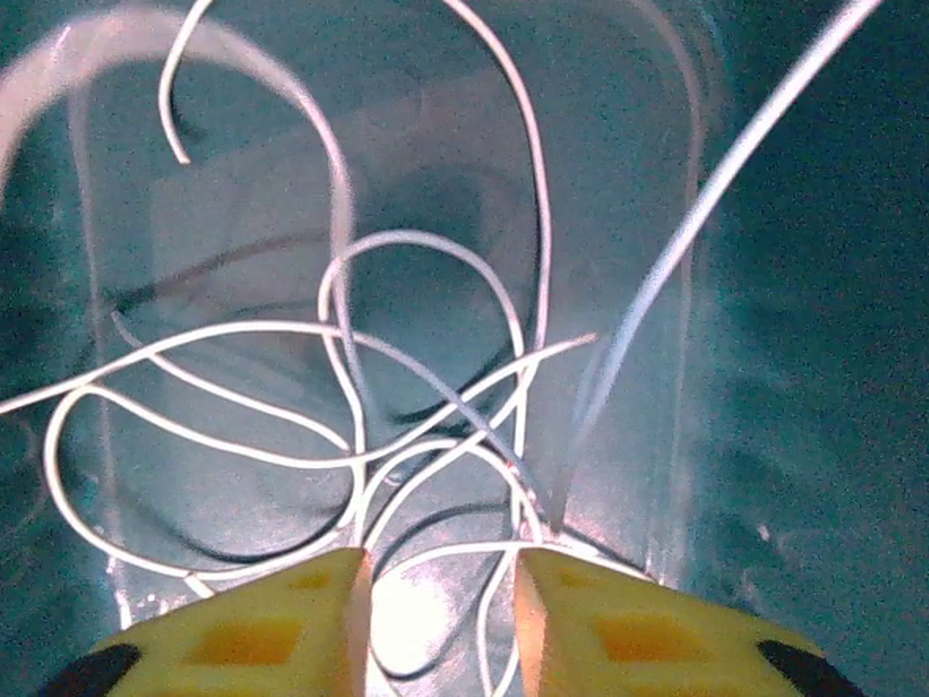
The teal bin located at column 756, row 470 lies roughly 69mm from the fingertips.
